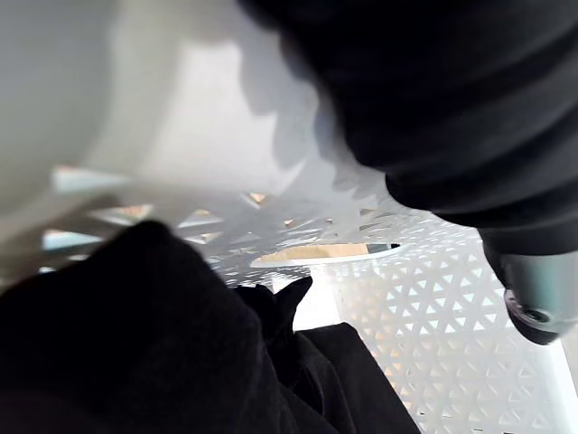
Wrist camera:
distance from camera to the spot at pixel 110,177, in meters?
0.050 m
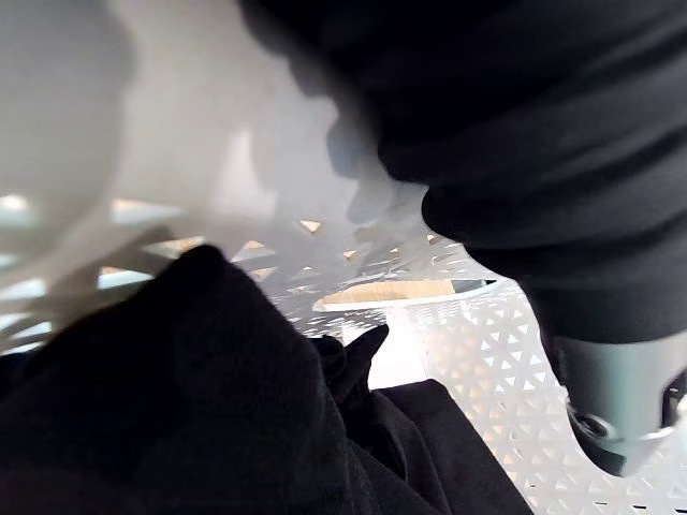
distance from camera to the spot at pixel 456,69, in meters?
0.041 m
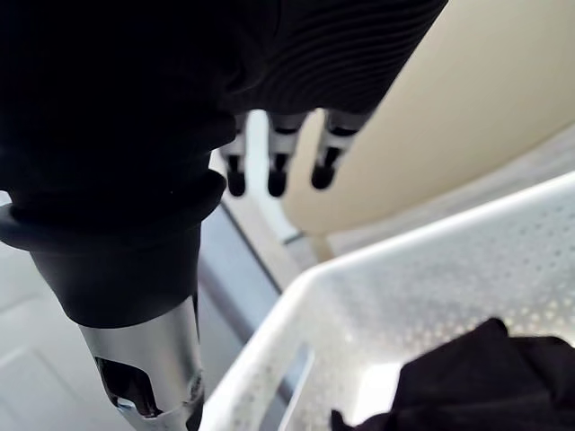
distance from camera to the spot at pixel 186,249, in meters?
0.066 m
